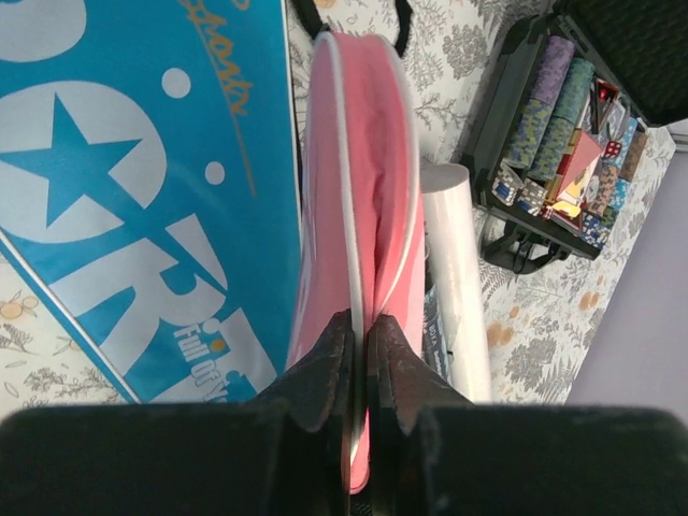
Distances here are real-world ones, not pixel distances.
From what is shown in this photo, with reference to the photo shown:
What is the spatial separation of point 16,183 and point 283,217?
17.4 cm

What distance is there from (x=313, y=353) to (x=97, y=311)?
270 millimetres

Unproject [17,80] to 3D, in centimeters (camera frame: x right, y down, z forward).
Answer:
(-17.4, -9.5, 25.7)

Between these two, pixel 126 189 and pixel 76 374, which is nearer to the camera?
pixel 126 189

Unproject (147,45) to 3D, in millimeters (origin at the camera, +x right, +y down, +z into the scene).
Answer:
(-118, -129, 287)

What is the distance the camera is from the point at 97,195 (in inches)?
11.66

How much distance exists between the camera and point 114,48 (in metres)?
0.278

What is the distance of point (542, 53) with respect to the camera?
0.464 meters

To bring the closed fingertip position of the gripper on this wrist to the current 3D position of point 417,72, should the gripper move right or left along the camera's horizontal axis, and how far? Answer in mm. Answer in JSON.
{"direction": "right", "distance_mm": 64}

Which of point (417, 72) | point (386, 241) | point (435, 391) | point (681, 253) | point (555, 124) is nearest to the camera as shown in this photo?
point (435, 391)

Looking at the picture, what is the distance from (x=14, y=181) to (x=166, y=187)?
81 mm

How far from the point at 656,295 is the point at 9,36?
1010mm

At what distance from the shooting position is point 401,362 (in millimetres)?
95

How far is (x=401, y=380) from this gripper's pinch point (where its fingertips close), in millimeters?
63

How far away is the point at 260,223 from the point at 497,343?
1.497ft

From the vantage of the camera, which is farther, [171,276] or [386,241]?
[171,276]

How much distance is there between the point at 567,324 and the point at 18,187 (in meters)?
0.812

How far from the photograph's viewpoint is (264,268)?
0.382m

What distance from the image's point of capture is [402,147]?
0.137 m

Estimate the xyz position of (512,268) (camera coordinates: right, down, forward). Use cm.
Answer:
(22.8, 1.4, 61.2)

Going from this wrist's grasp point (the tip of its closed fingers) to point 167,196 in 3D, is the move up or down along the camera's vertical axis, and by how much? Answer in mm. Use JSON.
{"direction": "up", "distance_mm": 62}

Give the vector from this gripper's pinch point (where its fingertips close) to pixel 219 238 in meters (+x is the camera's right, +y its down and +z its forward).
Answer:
(-0.099, -0.035, 0.201)

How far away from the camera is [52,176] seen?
0.919ft

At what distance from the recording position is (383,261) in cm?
13.1

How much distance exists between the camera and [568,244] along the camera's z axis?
1.985 ft

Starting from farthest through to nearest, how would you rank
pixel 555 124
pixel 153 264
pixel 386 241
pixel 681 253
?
pixel 681 253
pixel 555 124
pixel 153 264
pixel 386 241

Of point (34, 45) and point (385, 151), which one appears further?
point (34, 45)
